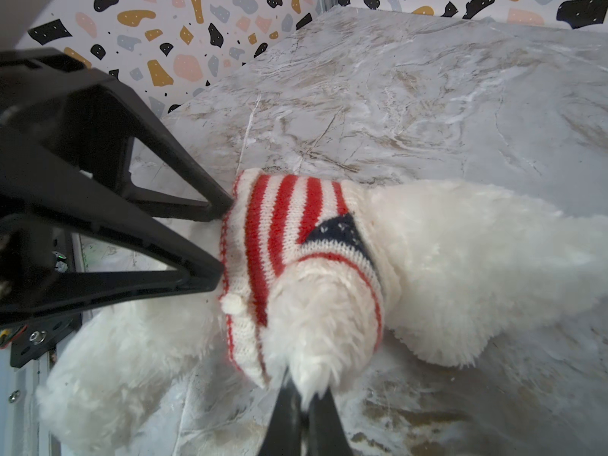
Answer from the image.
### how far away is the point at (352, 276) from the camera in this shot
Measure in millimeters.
~97 mm

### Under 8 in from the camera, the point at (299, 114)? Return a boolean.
false

